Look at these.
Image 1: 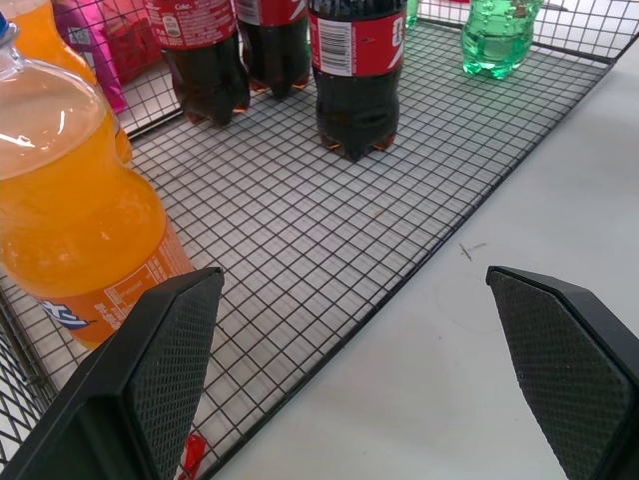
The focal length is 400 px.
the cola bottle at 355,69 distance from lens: 24.0 cm
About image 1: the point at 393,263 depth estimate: 22.9 cm
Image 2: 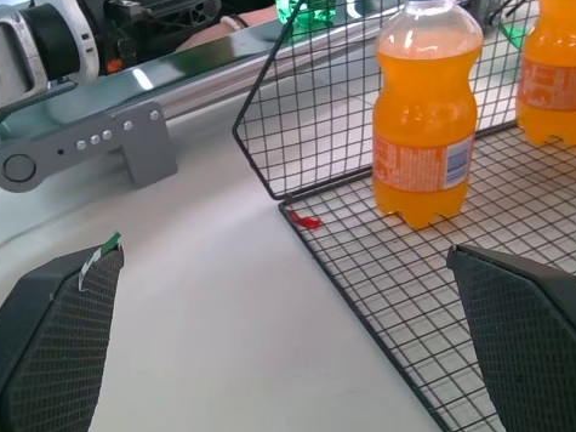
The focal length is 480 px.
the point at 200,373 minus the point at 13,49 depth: -5.0 cm
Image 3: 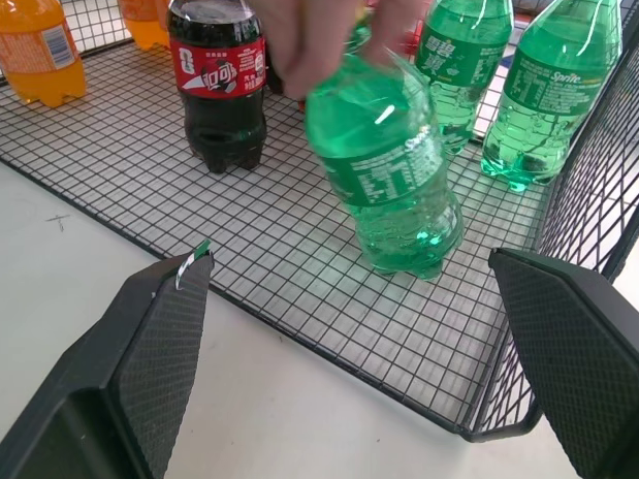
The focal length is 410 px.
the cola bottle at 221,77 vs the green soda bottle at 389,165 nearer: the green soda bottle
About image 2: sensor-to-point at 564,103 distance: 36.5 cm
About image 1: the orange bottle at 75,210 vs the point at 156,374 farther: the orange bottle at 75,210
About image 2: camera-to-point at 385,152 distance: 31.0 cm
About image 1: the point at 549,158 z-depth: 28.0 cm
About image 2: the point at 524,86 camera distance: 38.3 cm
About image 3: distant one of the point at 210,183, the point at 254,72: the point at 210,183
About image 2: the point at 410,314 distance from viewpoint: 27.4 cm
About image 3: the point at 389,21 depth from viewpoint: 15.4 cm
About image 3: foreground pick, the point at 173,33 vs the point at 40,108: the point at 173,33
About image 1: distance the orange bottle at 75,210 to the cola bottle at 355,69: 17.8 cm
